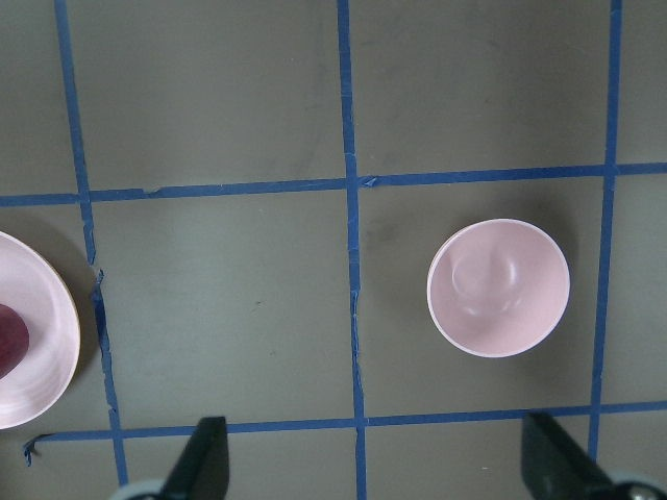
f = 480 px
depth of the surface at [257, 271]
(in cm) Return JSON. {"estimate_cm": 45.2}
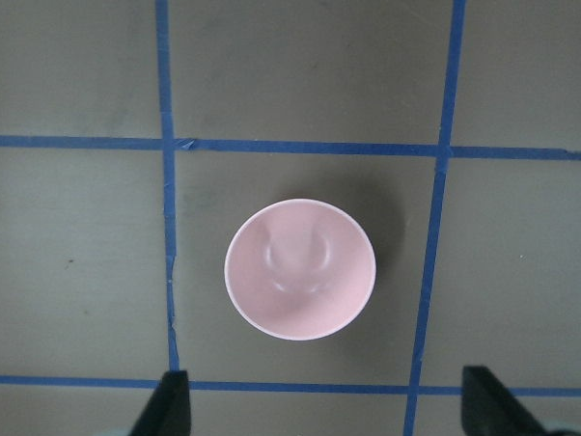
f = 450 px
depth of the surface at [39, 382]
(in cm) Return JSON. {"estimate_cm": 44.1}
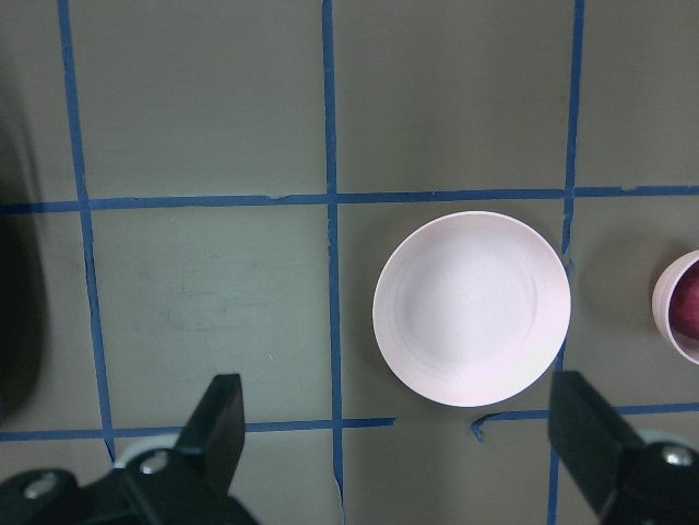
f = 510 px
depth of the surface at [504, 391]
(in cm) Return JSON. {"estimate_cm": 52.1}
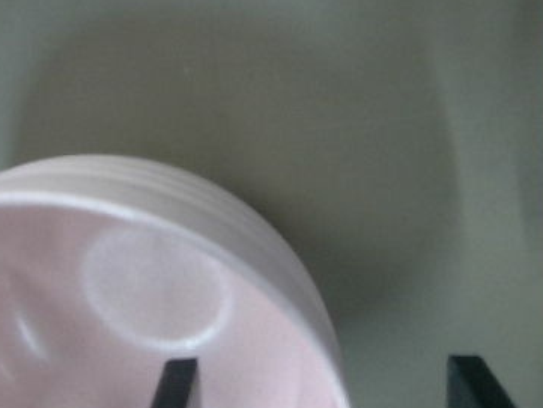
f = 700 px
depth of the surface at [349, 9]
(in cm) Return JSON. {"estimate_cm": 15.9}
